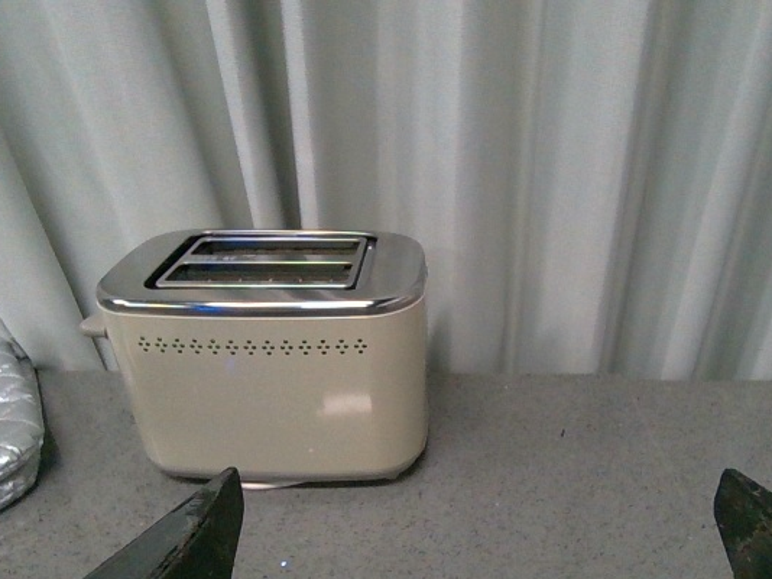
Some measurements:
Q: how far is the hand from the toaster at [275, 355] at the finger tips
A: approximately 34.3 centimeters
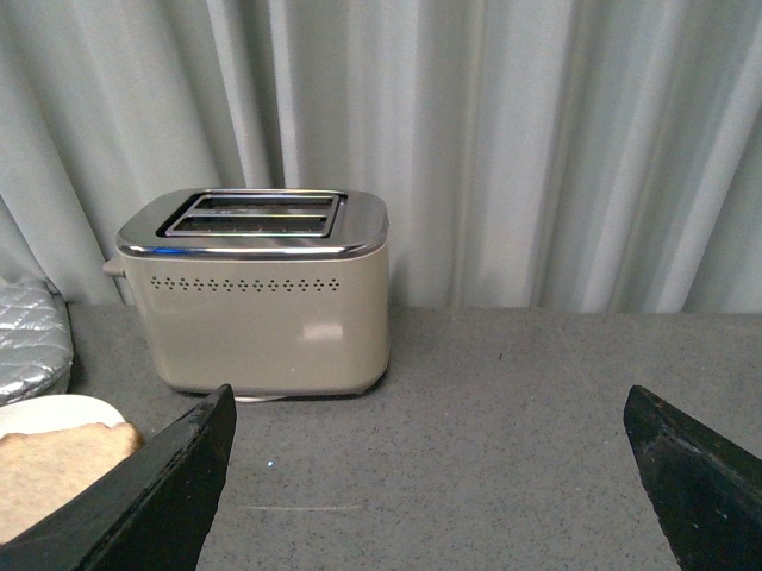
Q: how far is the hand from the toaster at [256, 290] at the finger tips
A: approximately 34.4 centimeters
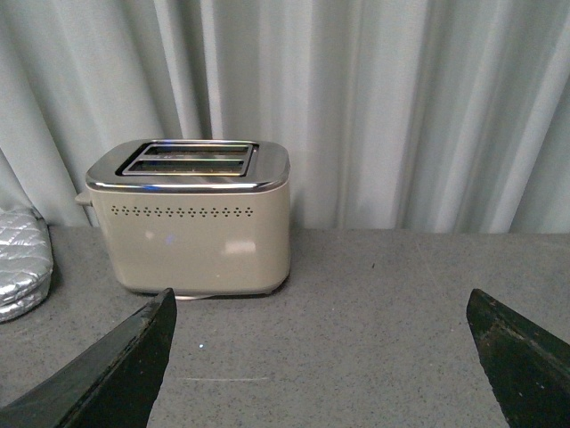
Q: how far is the hand from the toaster at [199, 226] at the finger tips
A: approximately 34.8 centimeters
